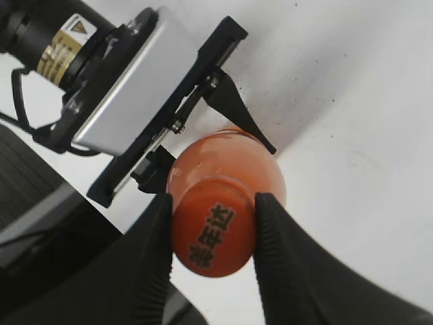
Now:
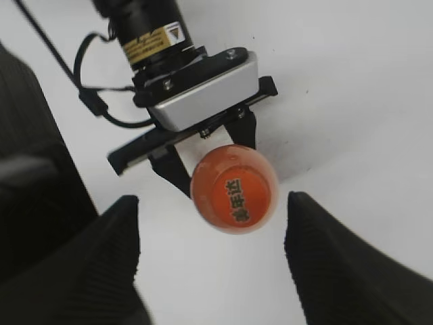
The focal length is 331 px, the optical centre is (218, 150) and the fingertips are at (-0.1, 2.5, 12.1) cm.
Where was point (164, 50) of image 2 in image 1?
[79, 54]
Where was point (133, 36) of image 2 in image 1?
[37, 57]
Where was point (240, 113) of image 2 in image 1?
[211, 81]
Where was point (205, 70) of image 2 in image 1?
[110, 66]
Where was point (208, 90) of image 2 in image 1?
[127, 89]
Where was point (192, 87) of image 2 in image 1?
[105, 97]
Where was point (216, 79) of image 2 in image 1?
[129, 71]
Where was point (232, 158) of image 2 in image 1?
[198, 166]
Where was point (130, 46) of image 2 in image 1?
[41, 69]
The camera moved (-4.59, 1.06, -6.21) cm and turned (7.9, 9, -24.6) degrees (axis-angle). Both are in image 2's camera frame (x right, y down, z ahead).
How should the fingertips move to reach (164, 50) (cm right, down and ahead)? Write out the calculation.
In image 1: (79, 54)
Lens distortion: small
Without the rotation = (79, 54) rotated by (-7.9, -9, 24.6) degrees = (69, 35)
Shift in x = 69 - 164 = -95 px
Pixels from centre = 69 - 218 = -149 px
Depth = (focal length * move right - pixels from centre * move ahead) / shift = (331 * (-4.59) - (-149) * (-6.21)) / (-95) = (-1519.29 - 925.29) / (-95) = -2444.58 / (-95) = 25.7 cm
Right of the camera = (x - centre x) * depth / focal length = (164 - 218) * 25.7 / 331 = -4.2 cm
Down from the camera = (y - centre y) * depth / focal length = (50 - 150) * 25.7 / 331 = -7.8 cm
From the fingertips = (right, down, depth) - fingertips = (-4.2, -7.8, 25.7) - (-0.1, 2.5, 12.1) = (-4.1, -10.3, 13.6) cm
Between the fingers? no
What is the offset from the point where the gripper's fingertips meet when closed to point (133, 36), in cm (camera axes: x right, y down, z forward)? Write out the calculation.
In image 1: (37, 57)
Lens distortion: small
Without the rotation = (37, 57) rotated by (-7.9, -9, 24.6) degrees = (25, 17)
Shift in x = 25 - 133 = -108 px
Pixels from centre = 25 - 218 = -193 px
Depth = (focal length * move right - pixels from centre * move ahead) / shift = (331 * (-4.59) - (-193) * (-6.21)) / (-108) = (-1519.29 - 1198.53) / (-108) = -2717.82 / (-108) = 25.2 cm
Right of the camera = (x - centre x) * depth / focal length = (133 - 218) * 25.2 / 331 = -6.5 cm
Down from the camera = (y - centre y) * depth / focal length = (36 - 150) * 25.2 / 331 = -8.7 cm
From the fingertips = (right, down, depth) - fingertips = (-6.5, -8.7, 25.2) - (-0.1, 2.5, 12.1) = (-6.4, -11.2, 13.1) cm
Between the fingers? no
